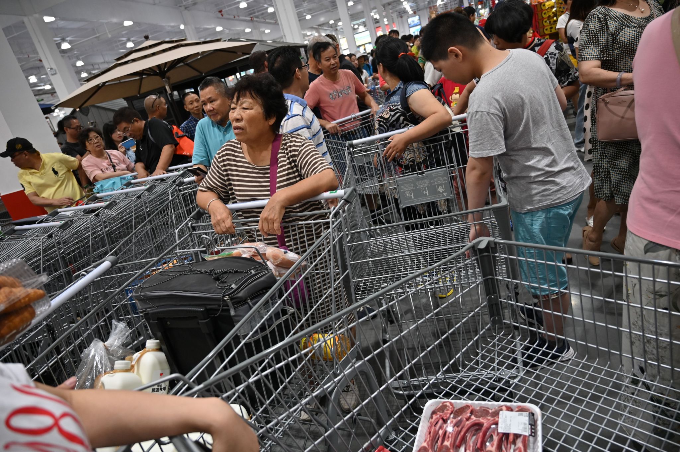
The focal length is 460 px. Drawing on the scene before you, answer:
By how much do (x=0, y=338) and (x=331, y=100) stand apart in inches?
169

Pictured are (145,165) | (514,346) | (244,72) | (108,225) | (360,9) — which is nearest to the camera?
(514,346)

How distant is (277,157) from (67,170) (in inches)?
174

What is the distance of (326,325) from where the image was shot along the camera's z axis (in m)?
1.28

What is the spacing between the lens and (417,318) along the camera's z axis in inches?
64.2

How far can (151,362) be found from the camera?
2.05m

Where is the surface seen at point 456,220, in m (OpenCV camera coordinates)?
(0.70, -0.03, 2.74)

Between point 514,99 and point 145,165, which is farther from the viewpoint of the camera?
point 145,165

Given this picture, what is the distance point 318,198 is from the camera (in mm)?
2266

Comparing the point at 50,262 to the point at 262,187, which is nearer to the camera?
the point at 262,187

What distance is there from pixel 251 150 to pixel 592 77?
2.11 m

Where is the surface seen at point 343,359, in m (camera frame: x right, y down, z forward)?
(0.01, 0.44, 1.51)

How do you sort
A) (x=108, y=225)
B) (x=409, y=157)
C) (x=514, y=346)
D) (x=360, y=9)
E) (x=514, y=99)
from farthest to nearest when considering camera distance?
1. (x=360, y=9)
2. (x=108, y=225)
3. (x=409, y=157)
4. (x=514, y=99)
5. (x=514, y=346)

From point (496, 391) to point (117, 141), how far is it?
6.97 m

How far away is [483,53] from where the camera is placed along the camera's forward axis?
2154 mm

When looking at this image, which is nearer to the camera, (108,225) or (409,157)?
(409,157)

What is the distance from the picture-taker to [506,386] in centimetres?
139

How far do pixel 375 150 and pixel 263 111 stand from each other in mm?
802

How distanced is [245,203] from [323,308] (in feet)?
2.16

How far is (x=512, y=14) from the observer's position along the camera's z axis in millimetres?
3246

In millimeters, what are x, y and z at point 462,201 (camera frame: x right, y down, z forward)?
(778, -153, 2895)

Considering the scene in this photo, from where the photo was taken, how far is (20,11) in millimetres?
13883

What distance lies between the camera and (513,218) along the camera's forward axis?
2.48m
